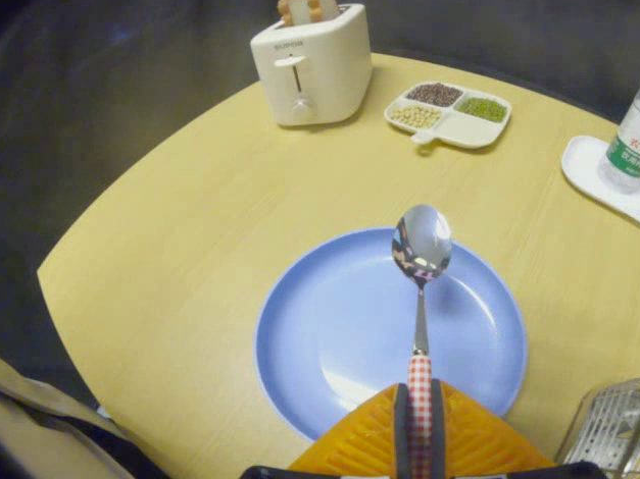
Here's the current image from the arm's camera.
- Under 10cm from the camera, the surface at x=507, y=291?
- no
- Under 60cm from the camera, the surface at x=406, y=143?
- yes
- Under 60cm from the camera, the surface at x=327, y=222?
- yes
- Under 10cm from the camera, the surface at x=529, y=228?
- no
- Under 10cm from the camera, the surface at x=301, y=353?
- no
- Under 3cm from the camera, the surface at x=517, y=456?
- no
